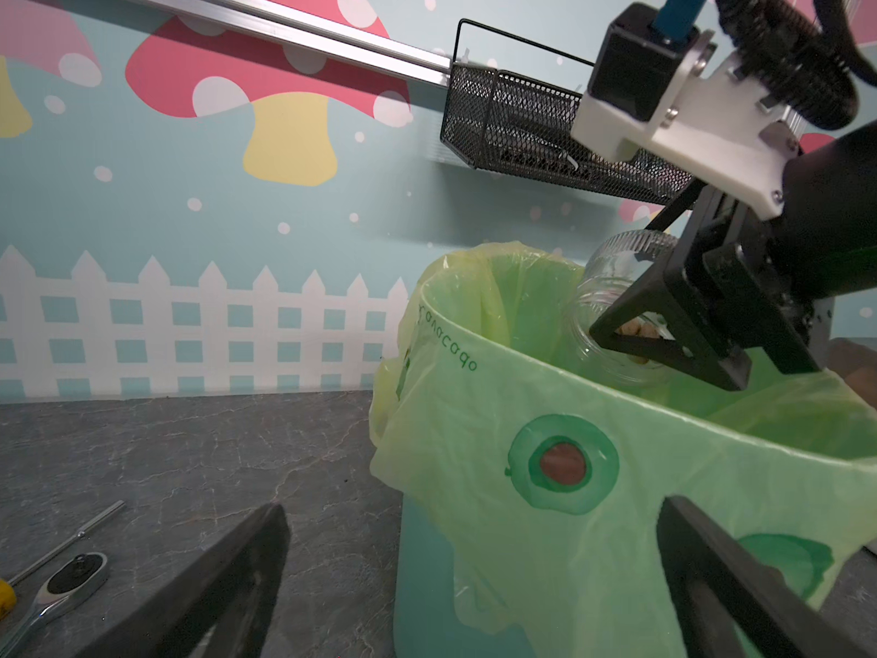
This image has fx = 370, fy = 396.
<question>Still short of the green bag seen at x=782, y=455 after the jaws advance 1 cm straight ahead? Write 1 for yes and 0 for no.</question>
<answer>1</answer>
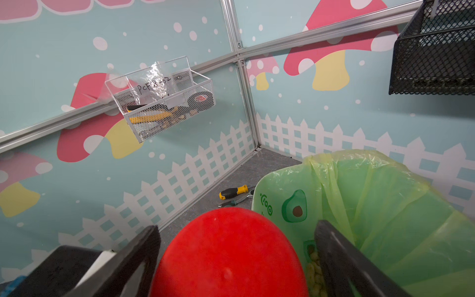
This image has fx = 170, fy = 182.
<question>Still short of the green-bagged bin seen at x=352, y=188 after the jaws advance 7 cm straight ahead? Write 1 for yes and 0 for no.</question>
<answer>1</answer>
